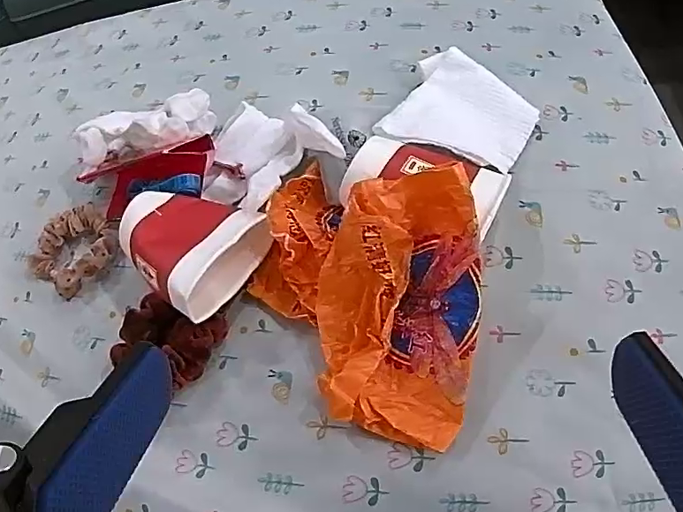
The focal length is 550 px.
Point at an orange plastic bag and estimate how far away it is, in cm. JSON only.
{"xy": [392, 287], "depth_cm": 28.5}
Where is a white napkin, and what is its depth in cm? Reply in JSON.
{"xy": [461, 108], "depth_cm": 39.0}
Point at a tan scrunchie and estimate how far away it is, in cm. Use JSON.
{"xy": [83, 219], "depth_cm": 36.1}
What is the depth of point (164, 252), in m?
0.295
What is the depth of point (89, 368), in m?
0.301
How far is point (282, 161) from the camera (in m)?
0.373
